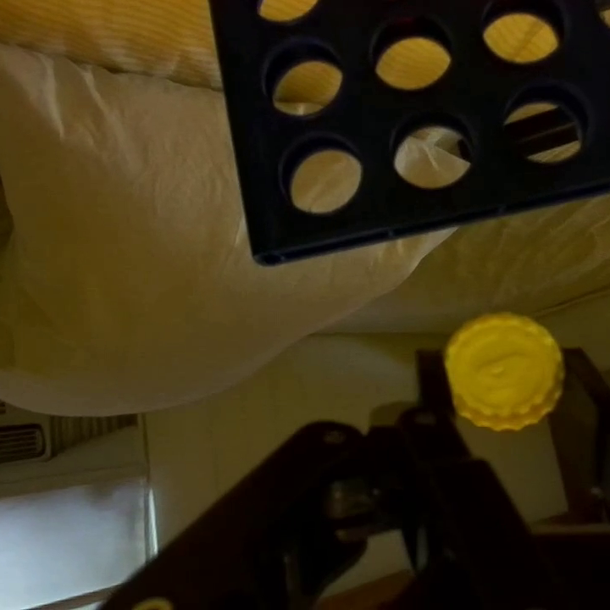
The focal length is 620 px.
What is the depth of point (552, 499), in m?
2.179
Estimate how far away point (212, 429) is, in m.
1.435
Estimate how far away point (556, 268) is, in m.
1.194
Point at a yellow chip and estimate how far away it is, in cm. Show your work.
Location: (504, 368)
Opposite edges: (492, 314), (520, 430)
Size in the image = √((520 − 492)² + (430 − 314)²) = 119 px
Real size ≈ 3.0 cm
Distance from the camera = focal length × real size / size in the image = 620 × 3.0 / 119 = 15.6 cm
